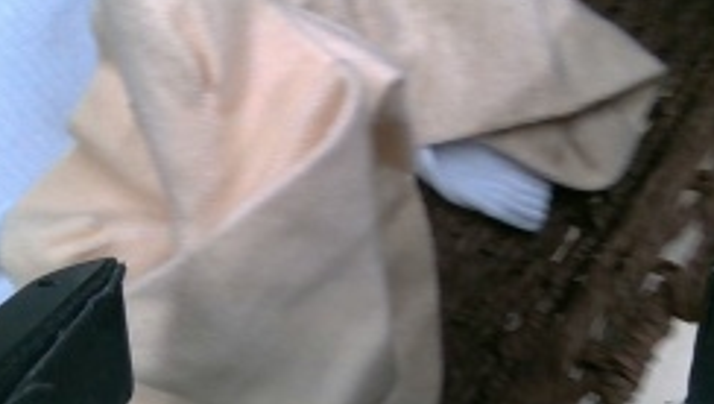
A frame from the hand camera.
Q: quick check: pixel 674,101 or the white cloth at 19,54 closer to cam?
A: The nearer to the camera, of pixel 674,101 and the white cloth at 19,54, is the white cloth at 19,54.
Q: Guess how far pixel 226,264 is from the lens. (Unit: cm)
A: Along the camera's viewing axis, pixel 226,264 is 12.8 cm out.
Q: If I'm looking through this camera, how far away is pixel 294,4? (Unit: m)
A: The distance from the camera to pixel 294,4 is 0.180 m.
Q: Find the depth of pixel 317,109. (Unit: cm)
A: From the lens, pixel 317,109 is about 14.0 cm away.
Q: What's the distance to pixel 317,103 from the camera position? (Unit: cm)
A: The camera is separated from pixel 317,103 by 14.0 cm.
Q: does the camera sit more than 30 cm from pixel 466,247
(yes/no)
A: No.
